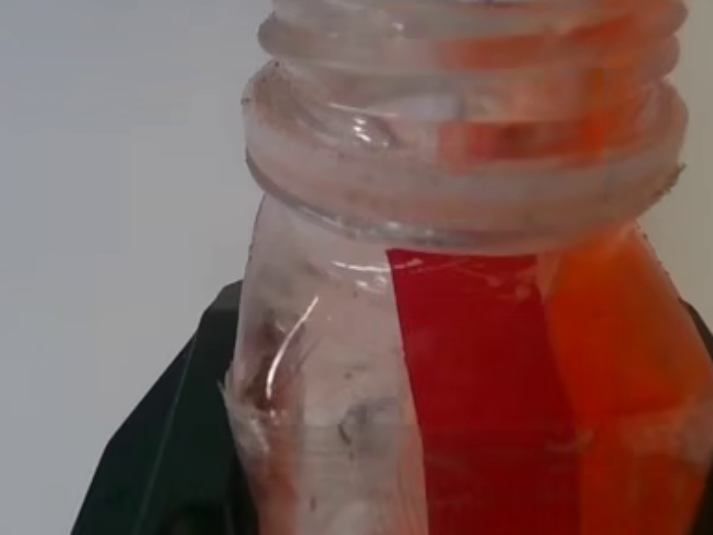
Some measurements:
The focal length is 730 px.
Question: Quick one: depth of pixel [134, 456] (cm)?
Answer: 6.7 cm

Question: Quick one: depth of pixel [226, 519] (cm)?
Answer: 6.3 cm

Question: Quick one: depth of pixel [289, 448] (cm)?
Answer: 6.4 cm

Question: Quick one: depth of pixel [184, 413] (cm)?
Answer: 6.9 cm

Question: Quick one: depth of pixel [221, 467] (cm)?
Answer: 6.4 cm

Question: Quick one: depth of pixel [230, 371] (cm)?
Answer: 7.1 cm

